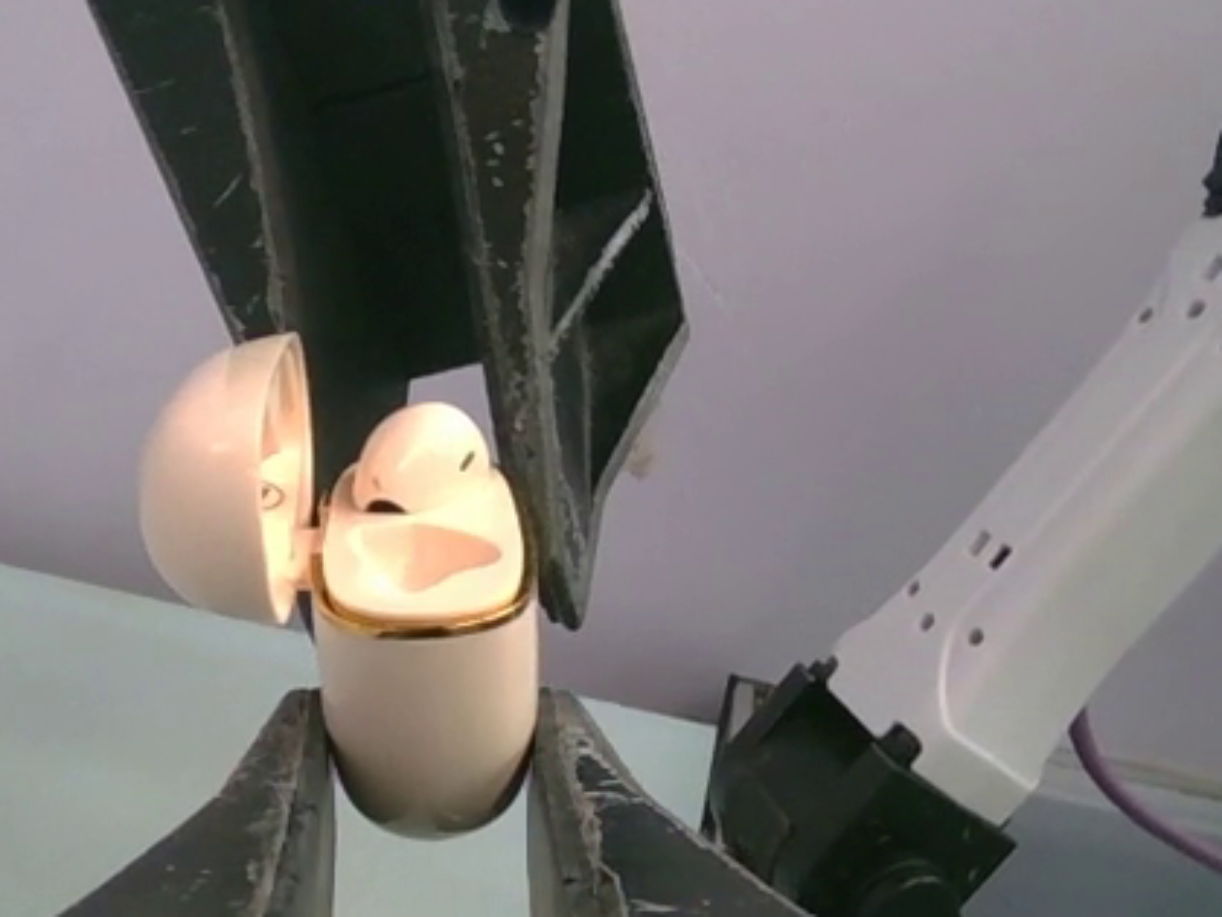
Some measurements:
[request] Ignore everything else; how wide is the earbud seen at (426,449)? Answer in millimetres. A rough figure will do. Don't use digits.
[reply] Fifteen millimetres.
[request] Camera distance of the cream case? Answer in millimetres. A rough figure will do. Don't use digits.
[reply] One hundred twenty-four millimetres.
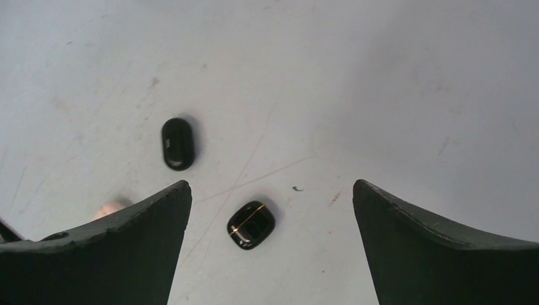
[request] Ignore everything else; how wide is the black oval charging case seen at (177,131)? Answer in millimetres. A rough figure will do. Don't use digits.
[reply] Thirty-six millimetres.
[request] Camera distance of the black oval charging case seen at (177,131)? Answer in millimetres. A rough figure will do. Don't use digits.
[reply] Three hundred thirty-six millimetres.
